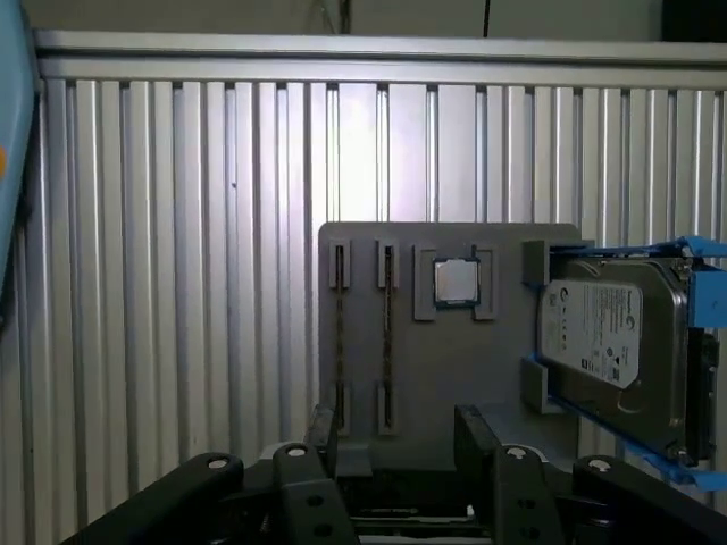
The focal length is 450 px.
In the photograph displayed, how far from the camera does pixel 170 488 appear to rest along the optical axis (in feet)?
0.299

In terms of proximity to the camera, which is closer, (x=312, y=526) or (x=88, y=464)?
(x=312, y=526)

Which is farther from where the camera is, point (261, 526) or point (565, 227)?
point (565, 227)

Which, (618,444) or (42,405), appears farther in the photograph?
(618,444)

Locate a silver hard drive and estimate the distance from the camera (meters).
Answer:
(608, 342), 0.262 meters

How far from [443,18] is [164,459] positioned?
0.417 meters

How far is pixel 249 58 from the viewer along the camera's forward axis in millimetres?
345

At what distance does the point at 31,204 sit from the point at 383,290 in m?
0.277

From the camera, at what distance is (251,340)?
350 millimetres

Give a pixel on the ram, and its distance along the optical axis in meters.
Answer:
(386, 342), 0.346 meters

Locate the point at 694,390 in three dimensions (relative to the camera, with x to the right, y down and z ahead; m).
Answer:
(0.156, 0.053, 0.210)

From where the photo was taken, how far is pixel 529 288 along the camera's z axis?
35.3 centimetres

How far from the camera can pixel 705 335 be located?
8.29 inches

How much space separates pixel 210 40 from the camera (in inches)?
13.29

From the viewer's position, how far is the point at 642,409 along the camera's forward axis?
23.5 centimetres

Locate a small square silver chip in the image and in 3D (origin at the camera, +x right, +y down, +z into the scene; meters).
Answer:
[454, 281], at (0.068, 0.002, 0.338)

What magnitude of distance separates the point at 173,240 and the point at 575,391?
0.310 meters

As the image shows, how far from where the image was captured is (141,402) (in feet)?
1.142

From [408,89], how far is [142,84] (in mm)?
204

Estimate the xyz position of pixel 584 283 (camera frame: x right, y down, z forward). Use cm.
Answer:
(14.1, 0.4, 28.5)
